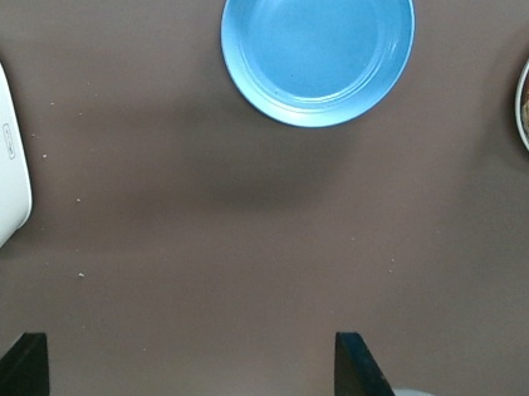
Does the blue plate located at (318, 18) appear on the left or right relative to the tool tip?
Answer: right
find the forward offset of the blue plate located at (318, 18) from the fingertips along the approach axis
(Unit: millimeters)
Answer: 366
